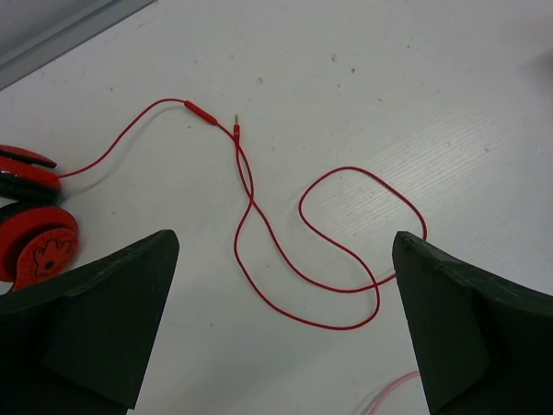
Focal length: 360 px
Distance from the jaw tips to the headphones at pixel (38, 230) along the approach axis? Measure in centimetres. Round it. About 11 cm
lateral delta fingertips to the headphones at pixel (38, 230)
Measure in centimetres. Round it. Left by 24 cm
